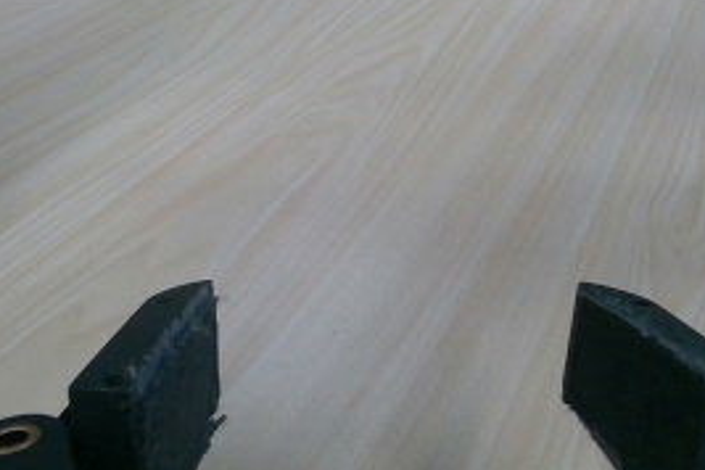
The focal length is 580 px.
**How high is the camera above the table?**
16.6 centimeters

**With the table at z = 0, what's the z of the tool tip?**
7.6 centimeters

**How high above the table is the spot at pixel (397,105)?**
0.0 centimeters

